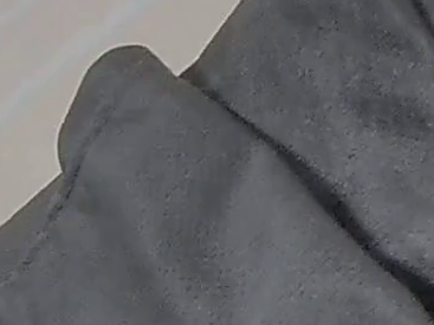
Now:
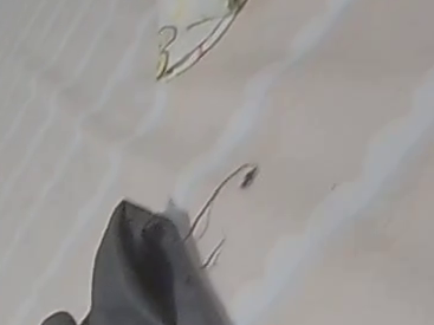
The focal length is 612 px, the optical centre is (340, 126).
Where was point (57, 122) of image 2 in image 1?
out of view
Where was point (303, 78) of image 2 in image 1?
out of view
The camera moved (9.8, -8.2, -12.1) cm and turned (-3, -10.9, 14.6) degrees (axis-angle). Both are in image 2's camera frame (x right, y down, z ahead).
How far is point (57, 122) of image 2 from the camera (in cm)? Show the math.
In image 1: out of view, so can't triangulate
Depth by eye ≈ 46.8 cm
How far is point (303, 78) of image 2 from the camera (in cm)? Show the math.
In image 1: out of view, so can't triangulate
Depth by eye ≈ 24.9 cm
